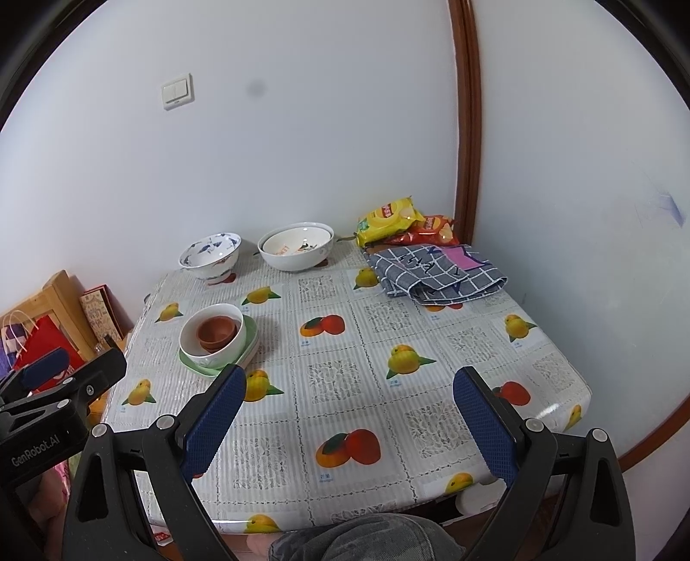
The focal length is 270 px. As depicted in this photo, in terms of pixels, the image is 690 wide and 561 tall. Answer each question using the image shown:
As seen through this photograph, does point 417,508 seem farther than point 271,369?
No

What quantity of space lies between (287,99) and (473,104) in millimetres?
523

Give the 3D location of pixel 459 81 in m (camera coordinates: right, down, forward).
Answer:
(0.325, -0.631, 0.550)

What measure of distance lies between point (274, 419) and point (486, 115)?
34.86 inches

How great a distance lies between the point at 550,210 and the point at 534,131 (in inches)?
7.74

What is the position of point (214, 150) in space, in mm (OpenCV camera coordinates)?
(-355, -376, 559)

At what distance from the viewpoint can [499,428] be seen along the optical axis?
0.228 feet

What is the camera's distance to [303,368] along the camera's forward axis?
0.417 meters

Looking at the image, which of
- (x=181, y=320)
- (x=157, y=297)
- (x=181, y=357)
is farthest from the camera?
(x=157, y=297)

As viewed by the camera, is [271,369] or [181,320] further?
[181,320]

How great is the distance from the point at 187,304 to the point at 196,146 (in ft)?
1.359

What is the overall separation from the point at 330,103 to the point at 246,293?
0.530m

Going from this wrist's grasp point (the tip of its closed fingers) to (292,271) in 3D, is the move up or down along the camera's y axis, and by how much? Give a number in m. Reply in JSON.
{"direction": "up", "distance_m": 0.094}

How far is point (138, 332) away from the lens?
1.597ft

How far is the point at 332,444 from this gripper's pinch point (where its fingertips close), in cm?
24.4

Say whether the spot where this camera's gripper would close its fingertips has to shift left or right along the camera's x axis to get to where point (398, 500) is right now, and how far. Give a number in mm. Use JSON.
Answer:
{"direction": "right", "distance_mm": 55}

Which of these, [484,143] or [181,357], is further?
[484,143]

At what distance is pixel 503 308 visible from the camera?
49.7 centimetres

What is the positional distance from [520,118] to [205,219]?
890 mm

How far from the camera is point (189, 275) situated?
26.55 inches

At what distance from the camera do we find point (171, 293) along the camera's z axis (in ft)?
1.994

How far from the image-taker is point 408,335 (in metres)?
0.461

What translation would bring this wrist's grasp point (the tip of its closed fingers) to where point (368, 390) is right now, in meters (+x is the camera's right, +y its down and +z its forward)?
(0.025, 0.106, 0.246)

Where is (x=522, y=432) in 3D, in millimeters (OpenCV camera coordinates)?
(55, 44, 64)

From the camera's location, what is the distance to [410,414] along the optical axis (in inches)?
13.32

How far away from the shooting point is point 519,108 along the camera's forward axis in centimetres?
43.8

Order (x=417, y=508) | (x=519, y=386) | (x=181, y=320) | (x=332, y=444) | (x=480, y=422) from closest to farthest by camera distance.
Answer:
(x=480, y=422) → (x=417, y=508) → (x=332, y=444) → (x=519, y=386) → (x=181, y=320)
